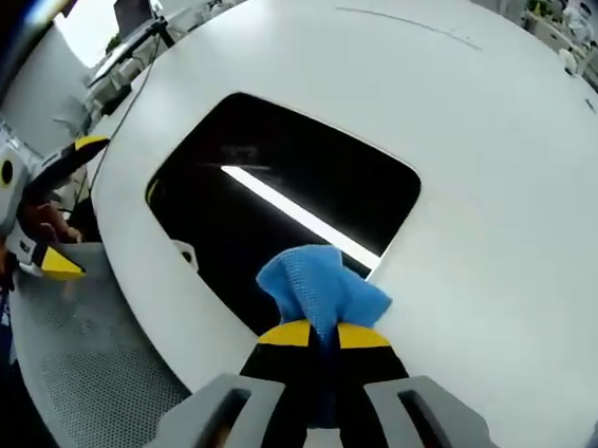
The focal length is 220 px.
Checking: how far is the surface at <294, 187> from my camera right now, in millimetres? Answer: Somewhere near 161 millimetres.
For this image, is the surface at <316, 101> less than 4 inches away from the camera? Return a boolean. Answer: False
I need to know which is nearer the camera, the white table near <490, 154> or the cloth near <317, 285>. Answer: Should be the cloth.
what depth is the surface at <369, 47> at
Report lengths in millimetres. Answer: Estimated at 214 millimetres.
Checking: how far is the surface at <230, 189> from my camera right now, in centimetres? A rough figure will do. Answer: 17 centimetres or so.
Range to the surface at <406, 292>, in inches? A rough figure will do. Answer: Depth: 5 inches.
